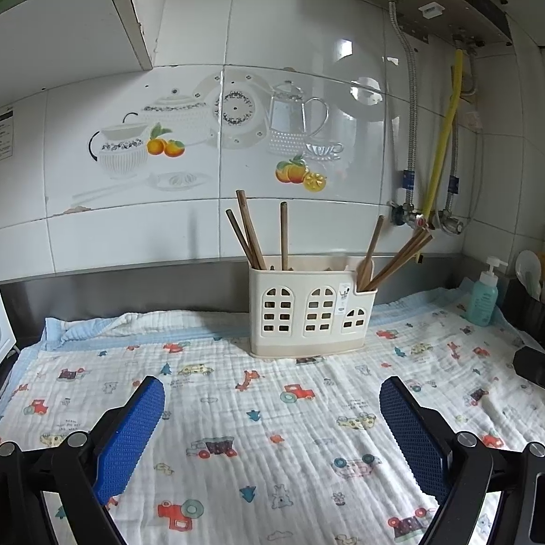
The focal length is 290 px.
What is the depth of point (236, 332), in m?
0.495
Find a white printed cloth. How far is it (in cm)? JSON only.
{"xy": [272, 485], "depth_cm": 24.0}
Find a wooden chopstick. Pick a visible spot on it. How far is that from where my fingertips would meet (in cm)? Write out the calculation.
Where the fingertips would meet: at (271, 374), depth ~ 13.1 cm
Wooden chopstick: at (251, 239), depth ~ 34.9 cm
Ahead = object depth - fingertip depth = 34.9 - 13.1 = 21.8 cm
Right of the fingertips ~ -2.5 cm
Down from the fingertips ~ -10.9 cm
Total distance = sqrt(ahead**2 + right**2 + down**2) = sqrt(21.8**2 + (-2.5)**2 + (-10.9)**2) = 24.5 cm
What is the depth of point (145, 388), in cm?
8.9
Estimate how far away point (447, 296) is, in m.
0.646
